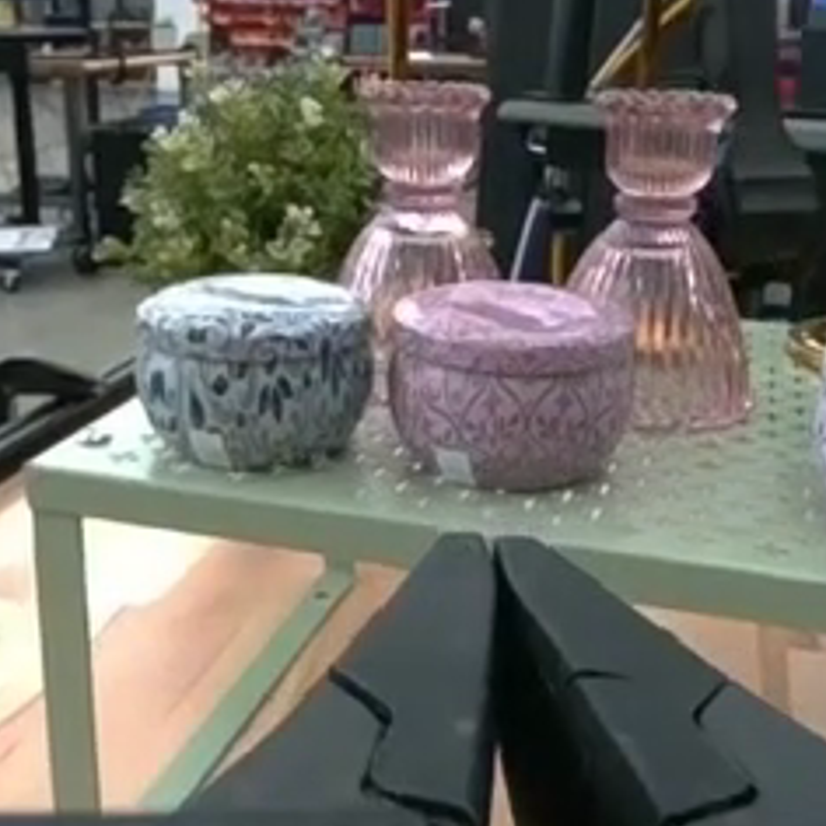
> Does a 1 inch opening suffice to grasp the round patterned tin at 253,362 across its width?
no
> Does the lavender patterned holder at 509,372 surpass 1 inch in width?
yes
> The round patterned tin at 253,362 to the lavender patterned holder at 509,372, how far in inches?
approximately 3 inches
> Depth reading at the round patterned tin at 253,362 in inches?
approximately 12 inches
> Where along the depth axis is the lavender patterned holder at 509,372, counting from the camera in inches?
approximately 12 inches
